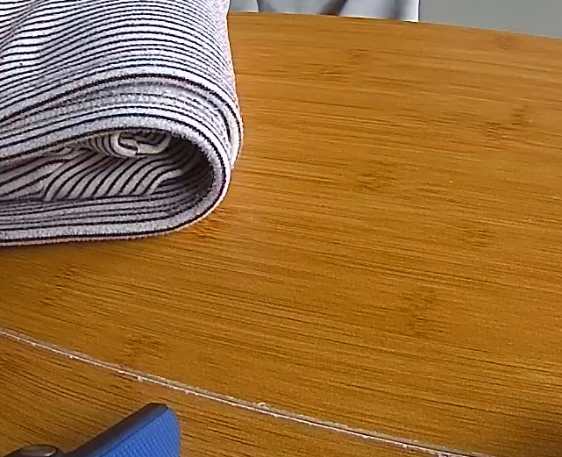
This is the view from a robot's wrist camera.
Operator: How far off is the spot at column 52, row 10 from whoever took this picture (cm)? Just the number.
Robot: 23.9
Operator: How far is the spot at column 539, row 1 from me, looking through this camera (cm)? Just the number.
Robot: 64.0
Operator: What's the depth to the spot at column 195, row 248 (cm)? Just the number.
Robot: 21.7
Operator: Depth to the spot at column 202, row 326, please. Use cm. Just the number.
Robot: 18.9
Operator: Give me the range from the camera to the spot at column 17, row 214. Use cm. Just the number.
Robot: 22.9
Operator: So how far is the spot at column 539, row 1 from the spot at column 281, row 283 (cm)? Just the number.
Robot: 58.3
